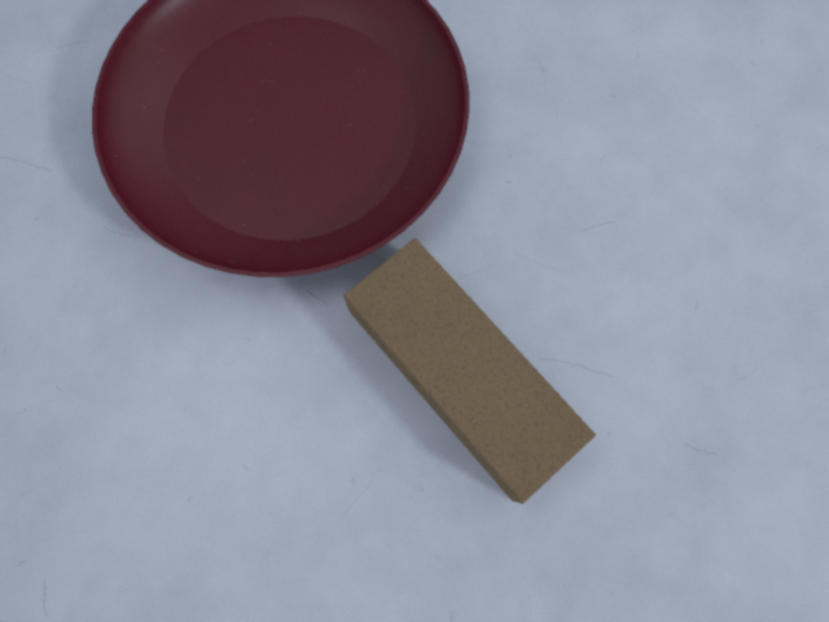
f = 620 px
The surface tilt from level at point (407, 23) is 38 degrees.
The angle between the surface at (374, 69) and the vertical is 90 degrees.
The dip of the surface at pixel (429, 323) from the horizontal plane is 0 degrees.
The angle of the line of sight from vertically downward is 15 degrees.
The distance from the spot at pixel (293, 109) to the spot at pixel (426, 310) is 17 cm.
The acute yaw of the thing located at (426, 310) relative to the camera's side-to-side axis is 49 degrees.
